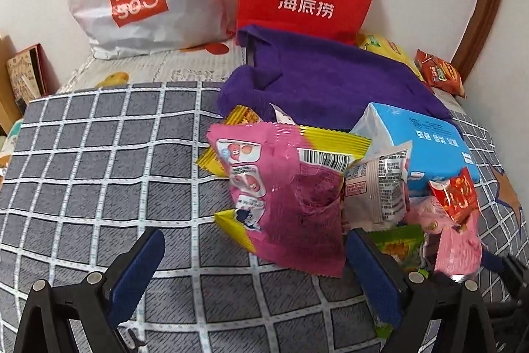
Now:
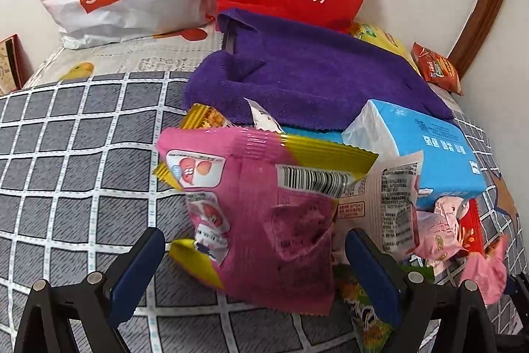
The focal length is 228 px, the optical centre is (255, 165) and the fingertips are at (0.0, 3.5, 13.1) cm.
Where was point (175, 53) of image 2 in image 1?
[203, 66]
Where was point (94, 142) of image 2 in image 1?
[139, 139]
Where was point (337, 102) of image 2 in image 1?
[344, 106]
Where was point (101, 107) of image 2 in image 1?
[143, 110]
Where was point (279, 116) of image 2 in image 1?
[297, 118]
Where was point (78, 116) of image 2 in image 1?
[121, 117]
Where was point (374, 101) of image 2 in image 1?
[374, 103]
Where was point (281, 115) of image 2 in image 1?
[299, 117]
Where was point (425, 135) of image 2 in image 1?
[418, 130]
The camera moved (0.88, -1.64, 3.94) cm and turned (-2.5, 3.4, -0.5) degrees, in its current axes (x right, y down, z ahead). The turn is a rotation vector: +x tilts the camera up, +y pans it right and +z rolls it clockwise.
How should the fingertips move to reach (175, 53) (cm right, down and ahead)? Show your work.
In image 1: (203, 66)
Lens distortion: too large to triangulate
Estimated depth ≈ 24.6 cm
Right of the camera ≈ -10.0 cm
Down from the camera ≈ -13.9 cm
Offset = (right, down, depth) - fingertips = (-10.0, -13.9, 24.6) - (0.0, 3.5, 13.1) = (-10.0, -17.4, 11.5) cm
Would the fingertips close on that exact spot? no
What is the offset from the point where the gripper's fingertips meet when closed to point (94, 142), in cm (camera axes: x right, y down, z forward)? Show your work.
In image 1: (139, 139)
Lens distortion: too large to triangulate
Estimated depth ≈ 15.3 cm
Right of the camera ≈ -13.4 cm
Down from the camera ≈ -1.9 cm
Offset = (right, down, depth) - fingertips = (-13.4, -1.9, 15.3) - (0.0, 3.5, 13.1) = (-13.4, -5.4, 2.2) cm
Would the fingertips close on that exact spot? no
